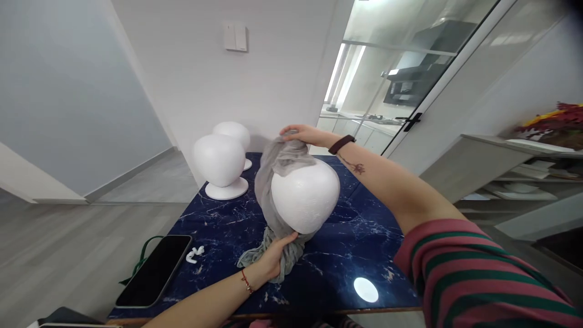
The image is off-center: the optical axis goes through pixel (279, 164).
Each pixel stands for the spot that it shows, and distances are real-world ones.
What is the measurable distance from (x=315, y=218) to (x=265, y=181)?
0.575 feet

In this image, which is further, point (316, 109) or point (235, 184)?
point (316, 109)

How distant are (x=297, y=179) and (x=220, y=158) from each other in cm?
26.5

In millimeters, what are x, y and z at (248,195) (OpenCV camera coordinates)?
(-120, 161, 546)

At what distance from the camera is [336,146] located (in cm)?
30.1

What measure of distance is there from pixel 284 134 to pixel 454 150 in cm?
125.1

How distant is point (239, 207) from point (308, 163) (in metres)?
0.350

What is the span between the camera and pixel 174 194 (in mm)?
1461

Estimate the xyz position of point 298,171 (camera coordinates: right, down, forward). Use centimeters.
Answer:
(3.8, 1.9, 28.4)

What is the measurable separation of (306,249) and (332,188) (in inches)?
10.20

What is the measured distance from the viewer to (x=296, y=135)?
346 mm

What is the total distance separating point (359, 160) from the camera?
0.272m

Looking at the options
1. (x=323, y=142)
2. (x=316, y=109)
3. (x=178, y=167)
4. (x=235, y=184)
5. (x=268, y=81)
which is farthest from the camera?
(x=178, y=167)

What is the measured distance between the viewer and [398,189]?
0.229 metres

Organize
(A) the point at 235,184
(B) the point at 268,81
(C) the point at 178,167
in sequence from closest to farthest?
(A) the point at 235,184, (B) the point at 268,81, (C) the point at 178,167

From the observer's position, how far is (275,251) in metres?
0.311

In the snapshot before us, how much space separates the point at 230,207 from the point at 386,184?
1.509ft

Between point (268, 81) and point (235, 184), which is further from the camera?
point (268, 81)

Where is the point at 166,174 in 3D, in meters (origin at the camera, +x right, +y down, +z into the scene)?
(-1.431, 0.165, 1.788)

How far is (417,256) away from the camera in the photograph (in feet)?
0.590

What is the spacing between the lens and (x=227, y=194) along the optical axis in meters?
0.519

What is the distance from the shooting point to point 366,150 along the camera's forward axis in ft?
0.872
